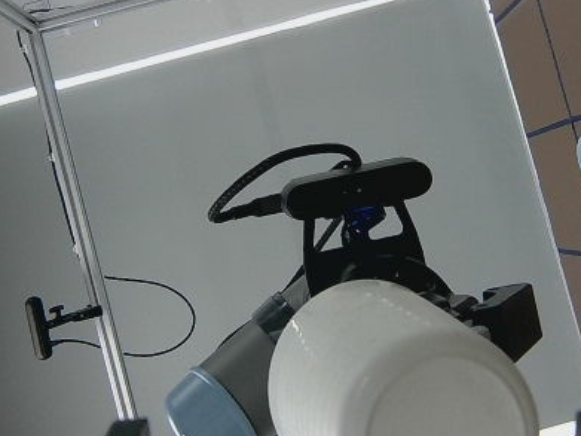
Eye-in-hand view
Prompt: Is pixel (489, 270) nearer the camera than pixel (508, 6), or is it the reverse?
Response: pixel (508, 6)

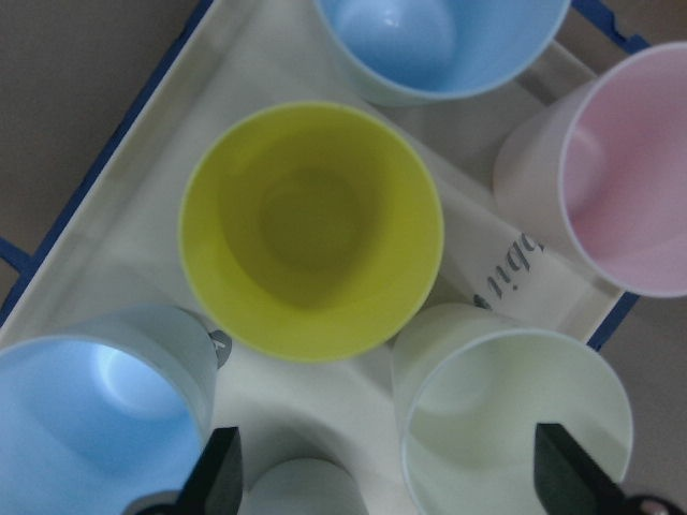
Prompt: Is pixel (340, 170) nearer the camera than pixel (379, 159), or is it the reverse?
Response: pixel (379, 159)

